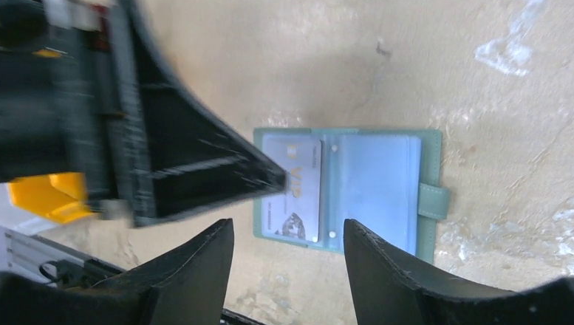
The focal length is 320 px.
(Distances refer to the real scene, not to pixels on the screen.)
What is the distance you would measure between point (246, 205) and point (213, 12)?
0.634ft

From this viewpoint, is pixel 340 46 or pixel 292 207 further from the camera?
pixel 292 207

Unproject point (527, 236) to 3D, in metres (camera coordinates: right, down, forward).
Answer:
(0.155, 0.048, 0.201)

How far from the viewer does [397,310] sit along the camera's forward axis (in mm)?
73

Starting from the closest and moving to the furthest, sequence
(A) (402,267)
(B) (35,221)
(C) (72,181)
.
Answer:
(A) (402,267) → (C) (72,181) → (B) (35,221)

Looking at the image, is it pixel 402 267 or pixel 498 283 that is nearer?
pixel 402 267

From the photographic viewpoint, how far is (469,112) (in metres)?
0.213

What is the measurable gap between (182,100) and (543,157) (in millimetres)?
214

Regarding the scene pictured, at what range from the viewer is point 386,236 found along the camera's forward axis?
0.237 m

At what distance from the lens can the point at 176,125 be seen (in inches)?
6.13

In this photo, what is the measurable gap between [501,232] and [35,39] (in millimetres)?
292

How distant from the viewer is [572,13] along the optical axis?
0.184m

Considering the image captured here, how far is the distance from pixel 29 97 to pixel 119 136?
39mm

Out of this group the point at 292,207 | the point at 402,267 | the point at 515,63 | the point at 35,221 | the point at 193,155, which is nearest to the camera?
the point at 402,267

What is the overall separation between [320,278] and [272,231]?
0.195 feet

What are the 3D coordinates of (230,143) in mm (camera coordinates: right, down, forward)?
(-29, -10, 170)

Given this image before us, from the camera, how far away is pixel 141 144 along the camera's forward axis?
139 mm

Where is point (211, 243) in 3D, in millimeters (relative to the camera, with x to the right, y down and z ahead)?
(-25, 27, 107)

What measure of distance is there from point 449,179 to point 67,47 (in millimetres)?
229

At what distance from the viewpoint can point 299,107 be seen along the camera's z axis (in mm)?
279

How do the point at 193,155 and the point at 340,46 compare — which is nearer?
the point at 193,155

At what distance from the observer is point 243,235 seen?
323mm

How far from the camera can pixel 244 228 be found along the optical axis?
0.321 metres
